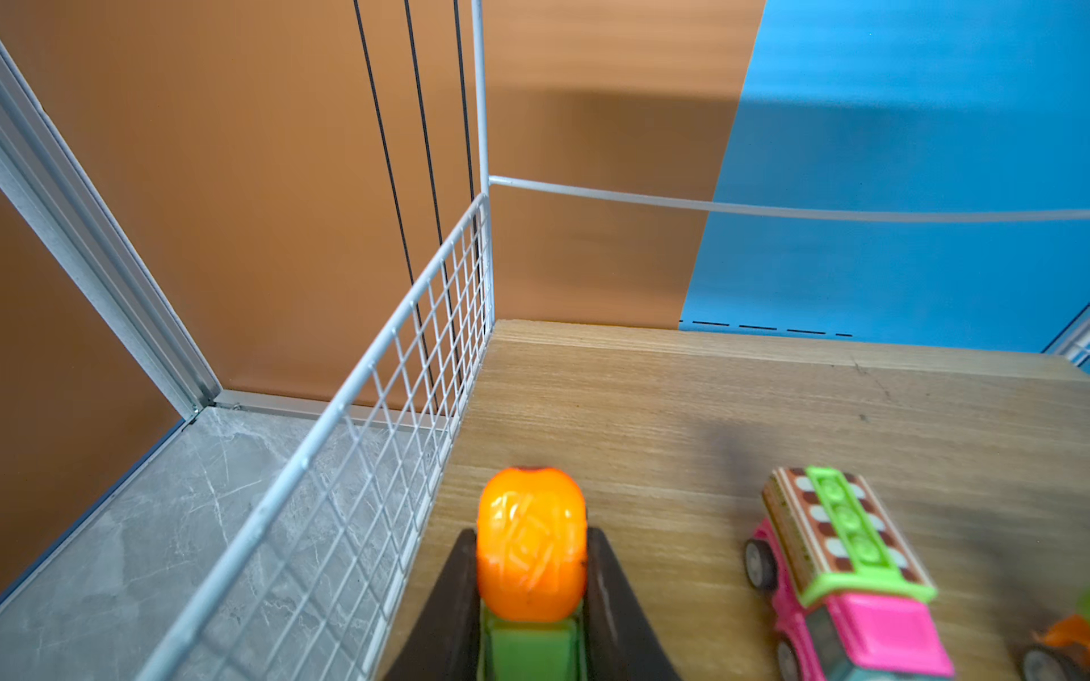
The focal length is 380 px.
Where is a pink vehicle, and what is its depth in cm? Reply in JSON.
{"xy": [853, 622], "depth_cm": 8.5}
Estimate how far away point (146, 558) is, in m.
0.36
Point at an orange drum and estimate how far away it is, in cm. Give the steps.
Location: (531, 516)
Opposite edges: (477, 545), (586, 545)
Span in pixels = 586 − 477 = 109 px
Real span ≈ 2.3 cm
Depth = focal length × real span ÷ span in pixels = 380 × 2.3 ÷ 109 = 8.0 cm
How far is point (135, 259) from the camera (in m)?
0.43
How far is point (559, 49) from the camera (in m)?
0.27
